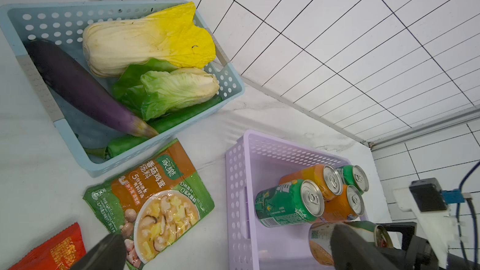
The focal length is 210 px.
Find which of the green can @ <290, 203> and the orange can @ <321, 174> is closer to the robot's fingertips.
Answer:
green can
